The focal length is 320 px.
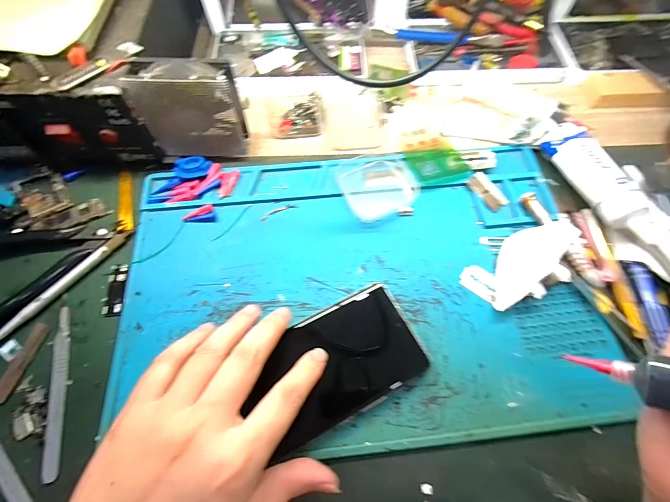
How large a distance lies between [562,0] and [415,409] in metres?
0.483

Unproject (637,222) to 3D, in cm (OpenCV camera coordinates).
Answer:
(23.8, -2.3, 25.1)

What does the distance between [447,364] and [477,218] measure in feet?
0.439

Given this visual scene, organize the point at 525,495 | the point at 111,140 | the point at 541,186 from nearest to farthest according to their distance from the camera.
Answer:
the point at 525,495
the point at 111,140
the point at 541,186

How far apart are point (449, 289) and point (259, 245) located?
6.52 inches

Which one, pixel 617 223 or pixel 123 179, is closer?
pixel 617 223

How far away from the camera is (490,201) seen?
11.64 inches

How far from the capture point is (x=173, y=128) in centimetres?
28.2

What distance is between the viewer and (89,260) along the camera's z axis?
266 mm

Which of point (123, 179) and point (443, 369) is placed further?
point (123, 179)

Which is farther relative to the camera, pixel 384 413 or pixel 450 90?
pixel 450 90

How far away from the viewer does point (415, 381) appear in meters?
0.233

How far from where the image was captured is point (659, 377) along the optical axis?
0.459 ft

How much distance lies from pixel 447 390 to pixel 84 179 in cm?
36.9

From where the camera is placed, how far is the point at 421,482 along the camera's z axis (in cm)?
20.9

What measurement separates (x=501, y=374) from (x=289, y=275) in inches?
7.04

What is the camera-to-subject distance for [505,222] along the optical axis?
0.943 ft

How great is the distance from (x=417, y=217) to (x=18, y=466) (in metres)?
0.339

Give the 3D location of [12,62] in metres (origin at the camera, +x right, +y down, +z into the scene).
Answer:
(-0.244, -0.142, 0.242)

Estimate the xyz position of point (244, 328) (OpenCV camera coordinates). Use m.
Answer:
(-0.061, 0.052, 0.214)

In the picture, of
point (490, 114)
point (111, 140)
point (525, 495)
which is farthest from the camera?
point (490, 114)

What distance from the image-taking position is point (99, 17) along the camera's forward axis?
25.1 cm

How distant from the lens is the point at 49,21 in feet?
0.772
